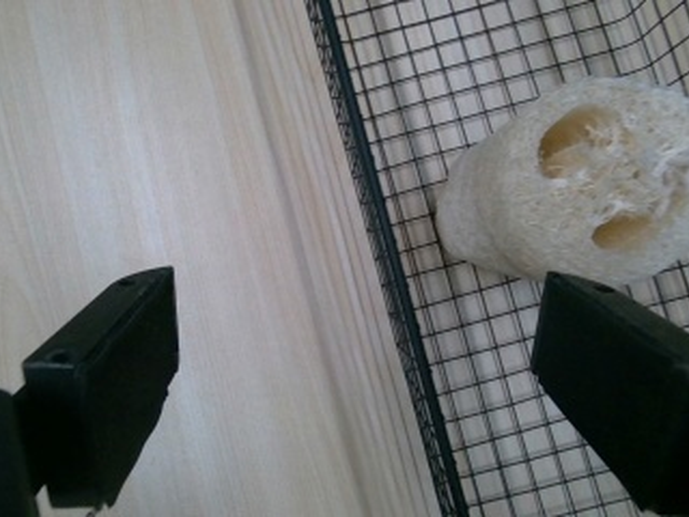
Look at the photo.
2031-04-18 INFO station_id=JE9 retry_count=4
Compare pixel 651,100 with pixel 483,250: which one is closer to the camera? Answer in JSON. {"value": "pixel 651,100"}
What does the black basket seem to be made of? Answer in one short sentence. It seems to be made of black metal wire.
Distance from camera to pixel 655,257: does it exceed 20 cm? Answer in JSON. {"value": false}
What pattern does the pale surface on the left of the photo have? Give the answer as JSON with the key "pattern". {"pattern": "wood grain"}
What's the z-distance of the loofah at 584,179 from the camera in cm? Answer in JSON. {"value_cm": 14.3}
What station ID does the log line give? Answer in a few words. JE9
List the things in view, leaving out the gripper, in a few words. Loofah, wire basket, wooden surface
